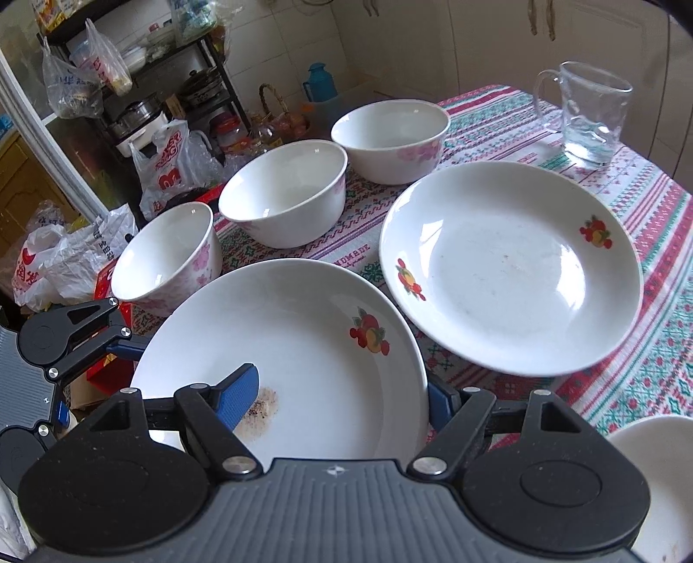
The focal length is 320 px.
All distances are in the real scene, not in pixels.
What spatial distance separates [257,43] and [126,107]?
702 millimetres

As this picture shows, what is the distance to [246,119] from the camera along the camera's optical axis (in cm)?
119.0

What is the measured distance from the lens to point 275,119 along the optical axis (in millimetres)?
1260

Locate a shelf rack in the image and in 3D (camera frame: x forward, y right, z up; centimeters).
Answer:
[229,83], at (104.5, -43.3, 87.2)

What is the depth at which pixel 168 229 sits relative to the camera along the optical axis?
0.274 metres

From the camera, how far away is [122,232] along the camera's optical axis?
698 mm

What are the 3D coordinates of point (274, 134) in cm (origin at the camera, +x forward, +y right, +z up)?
(115.4, -24.6, 65.1)

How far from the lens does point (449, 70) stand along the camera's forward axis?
0.922 m

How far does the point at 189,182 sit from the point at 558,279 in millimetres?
1219

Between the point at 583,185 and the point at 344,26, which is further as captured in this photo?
the point at 344,26

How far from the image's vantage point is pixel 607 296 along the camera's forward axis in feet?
0.495

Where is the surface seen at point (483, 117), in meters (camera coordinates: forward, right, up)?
(0.315, 0.177, 0.218)

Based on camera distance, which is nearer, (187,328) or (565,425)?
(565,425)

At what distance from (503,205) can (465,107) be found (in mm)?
214

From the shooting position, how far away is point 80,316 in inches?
6.76

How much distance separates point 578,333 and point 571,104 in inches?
8.91

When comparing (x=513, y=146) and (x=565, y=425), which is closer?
(x=565, y=425)

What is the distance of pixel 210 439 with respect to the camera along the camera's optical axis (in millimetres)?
65
